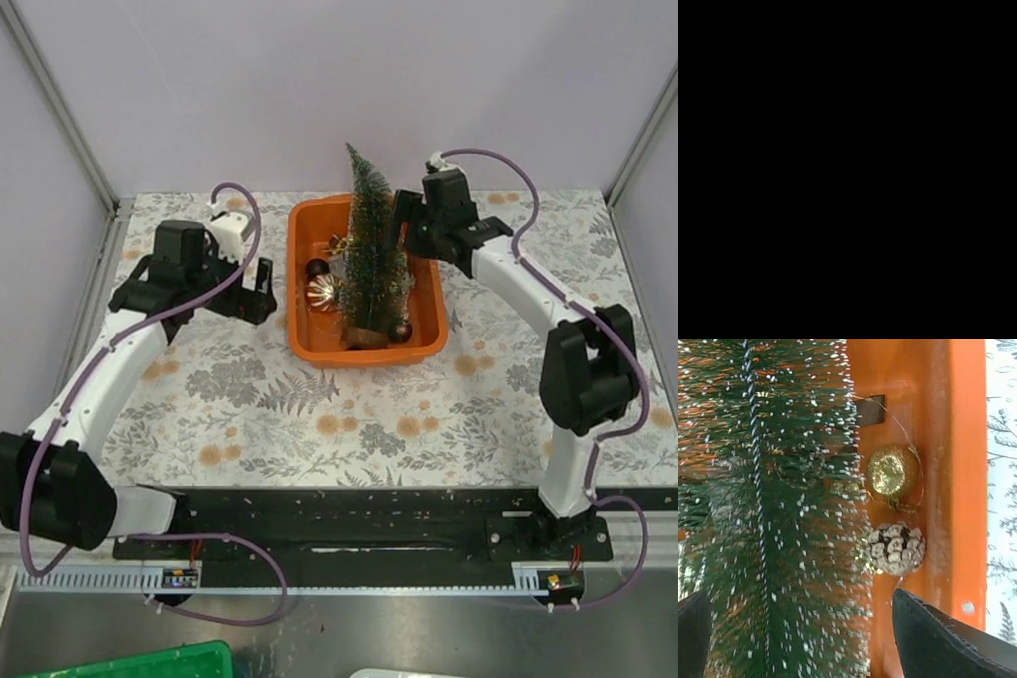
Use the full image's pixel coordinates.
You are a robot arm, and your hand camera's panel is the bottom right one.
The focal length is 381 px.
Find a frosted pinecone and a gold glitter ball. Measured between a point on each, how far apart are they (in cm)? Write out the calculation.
Frosted pinecone: pixel (895, 548), depth ≈ 25.5 cm
Gold glitter ball: pixel (892, 471), depth ≈ 25.5 cm
Difference in the image plane ≈ 5.2 cm
Depth difference = 25.5 − 25.5 = 0.0 cm
Straight-line distance = √(difference in the image plane² + depth difference²) = √(5.2² + 0.0²) = 5.2 cm
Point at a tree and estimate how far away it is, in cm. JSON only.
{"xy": [761, 558], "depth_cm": 18.8}
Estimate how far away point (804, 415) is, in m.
0.180
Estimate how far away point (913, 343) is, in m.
0.242
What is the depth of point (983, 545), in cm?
17.7
